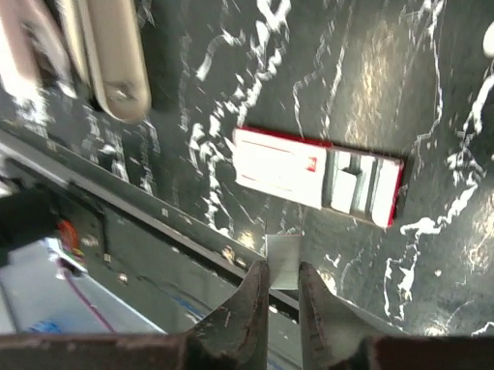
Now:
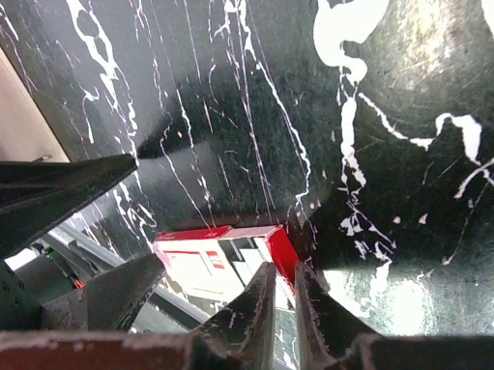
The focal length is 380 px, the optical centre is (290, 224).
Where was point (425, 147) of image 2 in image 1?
out of view
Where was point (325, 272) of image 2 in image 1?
[415, 198]
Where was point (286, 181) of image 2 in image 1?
[414, 124]
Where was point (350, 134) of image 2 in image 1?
[483, 97]
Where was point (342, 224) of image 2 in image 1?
[449, 158]
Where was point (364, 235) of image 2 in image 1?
[464, 166]
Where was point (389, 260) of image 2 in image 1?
[475, 185]
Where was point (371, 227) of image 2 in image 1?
[472, 161]
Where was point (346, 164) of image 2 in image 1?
[471, 116]
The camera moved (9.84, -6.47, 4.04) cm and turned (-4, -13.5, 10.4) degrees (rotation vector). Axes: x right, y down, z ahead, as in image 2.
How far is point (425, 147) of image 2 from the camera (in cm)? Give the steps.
In image 1: out of view, so can't triangulate
Estimated depth ~ 9.4 cm
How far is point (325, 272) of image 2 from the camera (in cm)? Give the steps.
In image 1: (415, 198)
Lens distortion: small
Without the rotation = (415, 198) rotated by (4, 13.5, -10.4) degrees = (516, 133)
Disparity in x = 516 - 325 = 191 px
Pixels from centre = 516 - 290 = 226 px
Depth = (focal length * move right - pixels from centre * move ahead) / disparity = (380 * 9.84 - 226 * 4.04) / 191 = (3739.2 - 913.04) / 191 = 2826.16 / 191 = 14.8 cm
